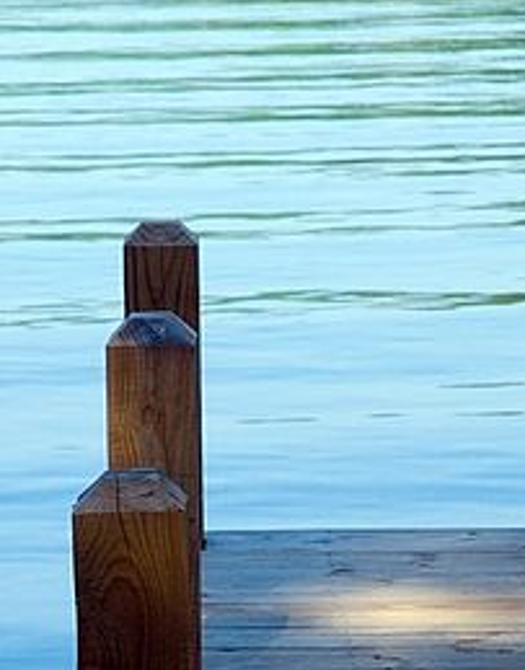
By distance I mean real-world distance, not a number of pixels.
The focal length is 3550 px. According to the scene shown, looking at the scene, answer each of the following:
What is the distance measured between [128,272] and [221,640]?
97cm

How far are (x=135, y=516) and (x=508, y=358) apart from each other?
37.4 feet

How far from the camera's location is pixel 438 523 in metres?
13.4

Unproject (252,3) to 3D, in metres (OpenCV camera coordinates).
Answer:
(-0.11, -3.65, 39.34)

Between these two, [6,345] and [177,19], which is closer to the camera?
[6,345]

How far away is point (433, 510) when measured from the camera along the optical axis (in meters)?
13.7

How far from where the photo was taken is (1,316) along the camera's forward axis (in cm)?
1854

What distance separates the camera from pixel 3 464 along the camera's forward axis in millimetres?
14593

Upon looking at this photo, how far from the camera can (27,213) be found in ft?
73.8

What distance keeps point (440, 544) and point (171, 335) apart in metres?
2.74

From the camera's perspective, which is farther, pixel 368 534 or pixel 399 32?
pixel 399 32

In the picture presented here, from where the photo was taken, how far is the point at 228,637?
9025mm

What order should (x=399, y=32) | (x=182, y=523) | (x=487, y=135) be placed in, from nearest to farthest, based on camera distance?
(x=182, y=523) → (x=487, y=135) → (x=399, y=32)

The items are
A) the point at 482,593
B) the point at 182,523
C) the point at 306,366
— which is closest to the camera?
the point at 182,523

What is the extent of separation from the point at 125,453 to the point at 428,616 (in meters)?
1.89

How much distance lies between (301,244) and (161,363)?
13.4 meters

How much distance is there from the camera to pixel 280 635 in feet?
29.8

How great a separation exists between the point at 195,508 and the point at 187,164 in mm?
16112

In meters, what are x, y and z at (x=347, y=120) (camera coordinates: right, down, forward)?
(0.66, -1.65, 27.41)

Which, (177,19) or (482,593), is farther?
(177,19)

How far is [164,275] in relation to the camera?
9025 mm

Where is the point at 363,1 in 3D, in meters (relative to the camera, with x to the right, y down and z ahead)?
(1.12, -3.70, 39.51)

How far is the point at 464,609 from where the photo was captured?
9375 mm
